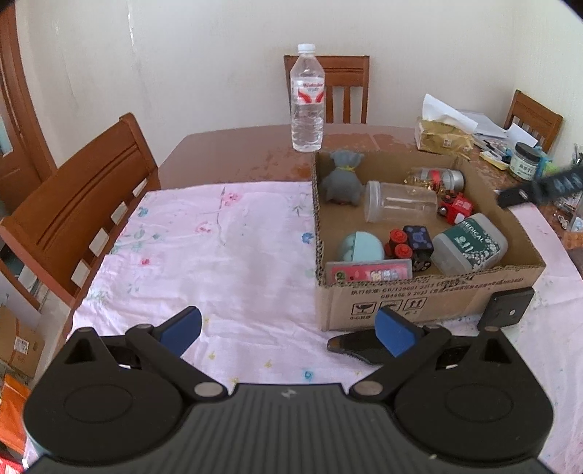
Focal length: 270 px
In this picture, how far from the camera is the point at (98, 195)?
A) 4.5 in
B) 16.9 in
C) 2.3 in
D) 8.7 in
B) 16.9 in
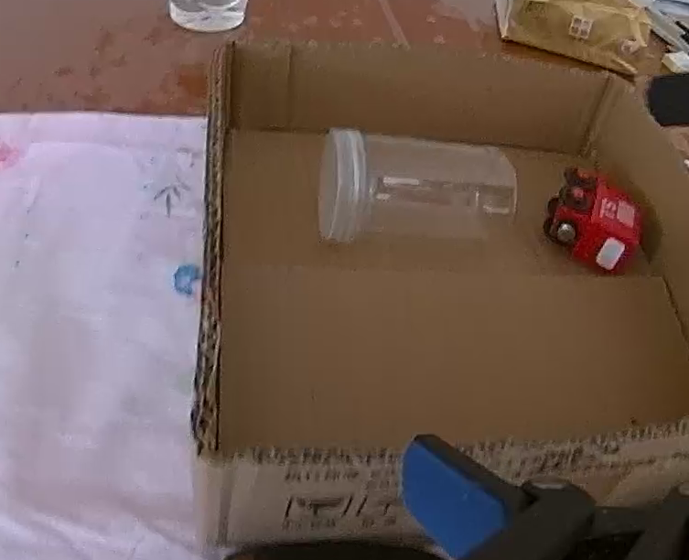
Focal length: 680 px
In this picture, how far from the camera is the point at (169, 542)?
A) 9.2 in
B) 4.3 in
A) 9.2 in
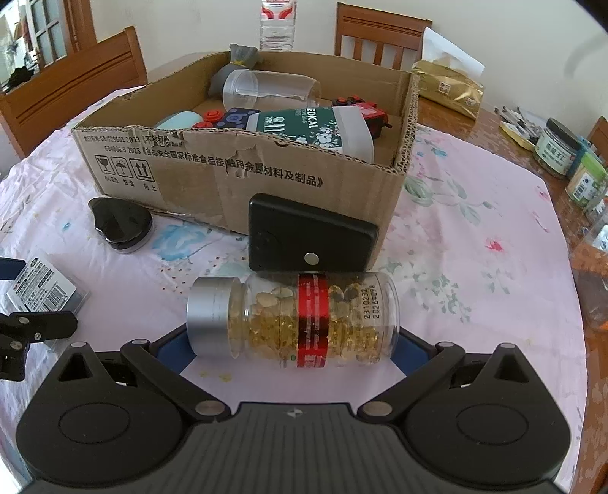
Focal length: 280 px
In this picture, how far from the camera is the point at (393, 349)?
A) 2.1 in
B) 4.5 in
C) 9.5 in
B) 4.5 in
